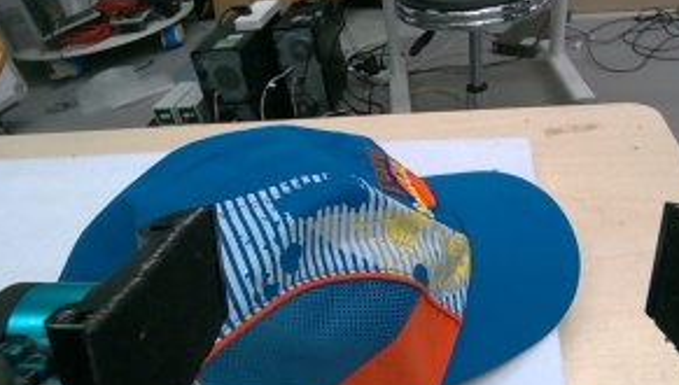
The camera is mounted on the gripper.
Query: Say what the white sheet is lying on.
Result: A light wooden table
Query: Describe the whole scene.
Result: A blue cap with orange trim, white stripes and a mesh panel lies on a white sheet on a light wooden table, with dark gripper parts at the left and right edges. Behind the table, black computer towers, tangled cables and the base of a stool stand on a grey floor. A round white surface with assorted items on it is at the upper left.
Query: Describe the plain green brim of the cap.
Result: The cap's brim is blue, not green.
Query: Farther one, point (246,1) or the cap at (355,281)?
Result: point (246,1)
